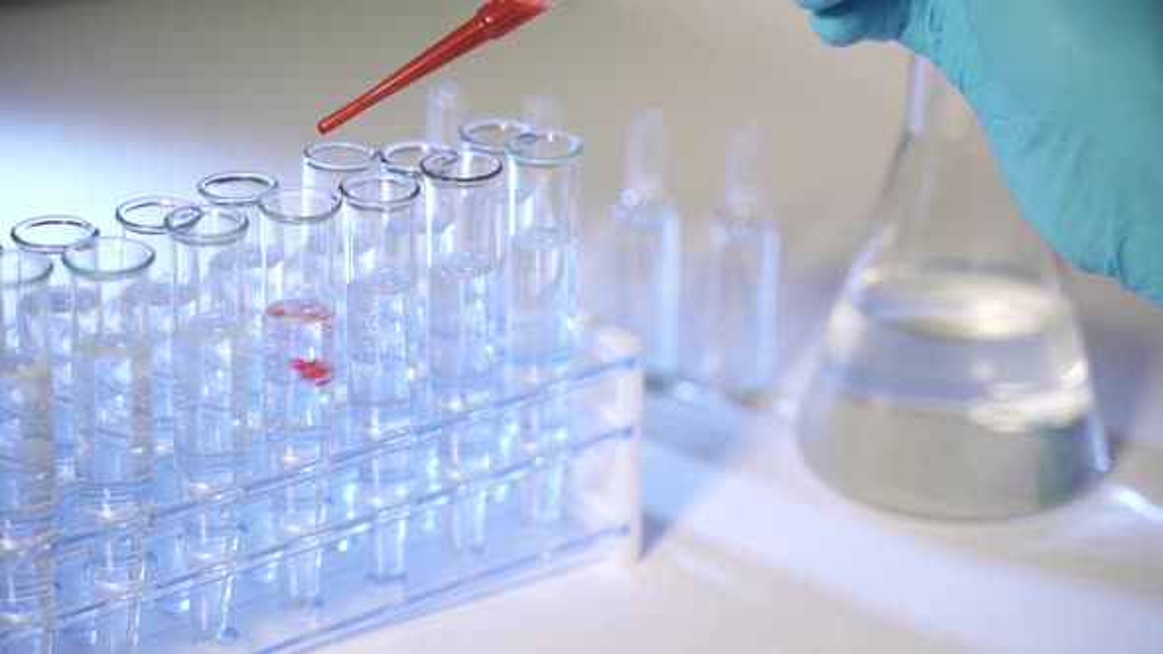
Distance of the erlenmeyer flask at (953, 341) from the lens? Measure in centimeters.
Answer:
59.6 centimeters
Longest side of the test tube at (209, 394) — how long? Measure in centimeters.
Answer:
9.5 centimeters
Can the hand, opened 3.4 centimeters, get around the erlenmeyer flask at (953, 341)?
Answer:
no
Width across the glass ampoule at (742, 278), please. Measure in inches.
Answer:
0.8 inches
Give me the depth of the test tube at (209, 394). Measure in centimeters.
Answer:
49.2 centimeters
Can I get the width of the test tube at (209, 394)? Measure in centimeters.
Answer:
1.6 centimeters
